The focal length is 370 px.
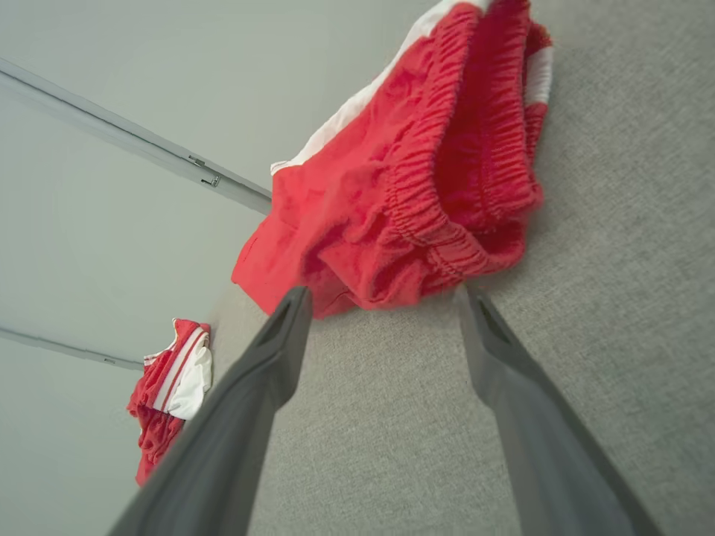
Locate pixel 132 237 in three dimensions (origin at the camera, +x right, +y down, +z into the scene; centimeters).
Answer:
(-53.9, -7.2, 89.5)

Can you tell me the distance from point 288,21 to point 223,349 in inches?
21.16

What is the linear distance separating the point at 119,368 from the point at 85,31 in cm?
102.1

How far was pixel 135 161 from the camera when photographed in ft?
2.487

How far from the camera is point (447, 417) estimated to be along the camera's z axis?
14.8 cm

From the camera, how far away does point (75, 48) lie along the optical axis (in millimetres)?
605

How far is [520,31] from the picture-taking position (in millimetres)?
122

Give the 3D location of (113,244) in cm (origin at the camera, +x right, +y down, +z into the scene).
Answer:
(-59.0, -5.7, 90.2)

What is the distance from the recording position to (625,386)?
102 millimetres

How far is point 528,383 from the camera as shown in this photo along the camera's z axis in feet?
0.228

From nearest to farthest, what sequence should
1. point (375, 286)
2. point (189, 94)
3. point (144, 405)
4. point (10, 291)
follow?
1. point (375, 286)
2. point (144, 405)
3. point (189, 94)
4. point (10, 291)

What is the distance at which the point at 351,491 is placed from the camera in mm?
190

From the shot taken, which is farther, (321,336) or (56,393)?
(56,393)

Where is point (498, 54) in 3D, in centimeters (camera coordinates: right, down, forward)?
(4.9, -7.4, 12.5)

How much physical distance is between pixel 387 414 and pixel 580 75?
0.161 m

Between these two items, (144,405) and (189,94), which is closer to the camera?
(144,405)

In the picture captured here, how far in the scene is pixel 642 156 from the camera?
0.105 metres

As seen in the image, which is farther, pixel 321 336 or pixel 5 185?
pixel 5 185

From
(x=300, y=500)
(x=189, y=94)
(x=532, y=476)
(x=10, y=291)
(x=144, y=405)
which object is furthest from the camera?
(x=10, y=291)

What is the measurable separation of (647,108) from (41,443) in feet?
4.598

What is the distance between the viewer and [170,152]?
2.495ft

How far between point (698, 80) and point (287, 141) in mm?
741

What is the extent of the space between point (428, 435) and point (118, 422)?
4.333 feet
